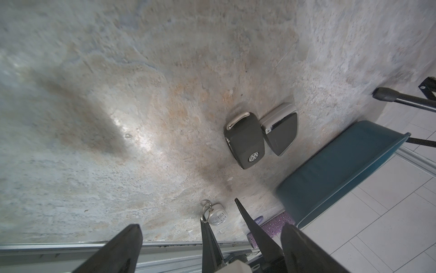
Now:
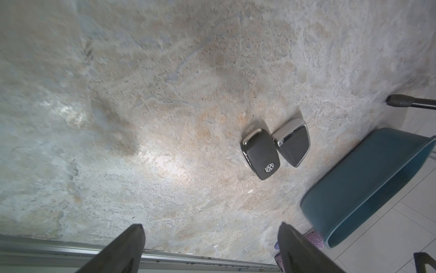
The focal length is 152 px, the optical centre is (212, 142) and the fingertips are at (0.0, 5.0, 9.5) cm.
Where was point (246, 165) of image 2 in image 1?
[228, 152]
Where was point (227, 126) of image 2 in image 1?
[208, 105]
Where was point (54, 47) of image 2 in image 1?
out of view
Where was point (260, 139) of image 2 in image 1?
[247, 125]
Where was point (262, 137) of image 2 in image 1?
[249, 122]
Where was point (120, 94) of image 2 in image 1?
[35, 37]
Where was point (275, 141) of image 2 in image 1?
[262, 127]
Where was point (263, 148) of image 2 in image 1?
[249, 136]
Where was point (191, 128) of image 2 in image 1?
[160, 104]
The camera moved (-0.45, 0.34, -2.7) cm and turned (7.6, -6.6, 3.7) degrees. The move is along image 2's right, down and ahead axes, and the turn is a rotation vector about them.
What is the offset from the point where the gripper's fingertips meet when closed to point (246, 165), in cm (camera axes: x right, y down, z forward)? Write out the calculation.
In image 1: (228, 152)
Lens distortion: small
With the camera's turn undone = (228, 152) rotated by (-7.6, 6.6, -3.7) degrees = (248, 171)
Shift in y = 171 - 165 = 6 px, too small to triangulate
Depth ≈ 18.3 cm
Right of the camera ≈ 4.1 cm
Down from the camera ≈ 2.6 cm
Offset = (right, down, depth) - fingertips = (4.1, 2.6, 18.3) - (0.0, 5.0, 9.5) = (4.1, -2.4, 8.8) cm
Is that point where the fingertips would close? no
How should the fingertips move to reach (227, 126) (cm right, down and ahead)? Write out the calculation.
In image 1: (208, 105)
Lens distortion: small
With the camera's turn undone = (208, 105) rotated by (-7.6, 6.6, -3.7) degrees = (224, 126)
Shift in x = 224 - 227 = -3 px, too small to triangulate
Depth ≈ 14.4 cm
Right of the camera = (x - centre x) × depth / focal length = (227 - 212) × 14.4 / 152 = 1.4 cm
Down from the camera = (y - centre y) × depth / focal length = (126 - 142) × 14.4 / 152 = -1.5 cm
Offset = (right, down, depth) - fingertips = (1.4, -1.5, 14.4) - (0.0, 5.0, 9.5) = (1.4, -6.5, 4.9) cm
Is that point where the fingertips would close? no
